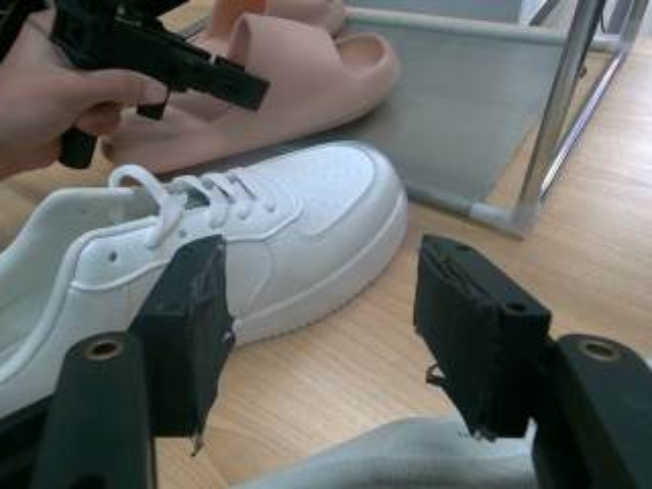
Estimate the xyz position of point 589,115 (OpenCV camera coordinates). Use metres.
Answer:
(0.198, -0.098, 0.353)

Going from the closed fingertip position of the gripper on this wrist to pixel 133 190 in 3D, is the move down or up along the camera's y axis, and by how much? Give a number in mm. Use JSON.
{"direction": "up", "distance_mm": 32}

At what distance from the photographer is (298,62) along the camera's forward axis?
328 mm

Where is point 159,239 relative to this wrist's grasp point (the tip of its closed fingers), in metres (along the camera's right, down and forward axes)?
(-0.066, -0.009, 0.064)

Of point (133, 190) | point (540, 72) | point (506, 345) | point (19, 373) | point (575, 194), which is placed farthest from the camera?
point (540, 72)

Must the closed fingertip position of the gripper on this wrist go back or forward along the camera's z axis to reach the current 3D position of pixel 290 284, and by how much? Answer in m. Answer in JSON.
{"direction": "forward", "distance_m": 0.111}

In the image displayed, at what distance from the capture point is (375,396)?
22.2cm

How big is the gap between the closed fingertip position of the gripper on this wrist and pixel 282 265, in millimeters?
107

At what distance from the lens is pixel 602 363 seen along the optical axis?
0.067 meters

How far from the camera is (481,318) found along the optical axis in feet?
0.259

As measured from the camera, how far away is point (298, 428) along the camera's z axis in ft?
0.701

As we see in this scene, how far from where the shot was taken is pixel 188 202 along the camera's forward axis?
0.214 m

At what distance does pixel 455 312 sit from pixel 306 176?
167 millimetres

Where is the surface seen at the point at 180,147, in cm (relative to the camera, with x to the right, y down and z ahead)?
(-11.1, -7.4, 32.9)

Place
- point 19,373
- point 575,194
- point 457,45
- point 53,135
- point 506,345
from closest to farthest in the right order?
point 506,345, point 19,373, point 53,135, point 575,194, point 457,45

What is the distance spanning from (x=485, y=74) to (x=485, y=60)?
2.6cm

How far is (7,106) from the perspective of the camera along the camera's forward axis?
0.805 ft

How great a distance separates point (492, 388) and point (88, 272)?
0.478 feet

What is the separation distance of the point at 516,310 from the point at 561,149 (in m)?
0.295

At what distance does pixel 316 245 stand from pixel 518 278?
0.122m

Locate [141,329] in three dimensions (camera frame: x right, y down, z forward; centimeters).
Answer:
(-3.0, 1.4, 7.0)

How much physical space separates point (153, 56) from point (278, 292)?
16.5cm

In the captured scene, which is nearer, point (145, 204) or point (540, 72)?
point (145, 204)

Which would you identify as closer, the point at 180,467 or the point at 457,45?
the point at 180,467

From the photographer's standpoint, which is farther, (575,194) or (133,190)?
(575,194)

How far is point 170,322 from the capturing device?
2.76 inches

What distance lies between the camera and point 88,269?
6.35 inches
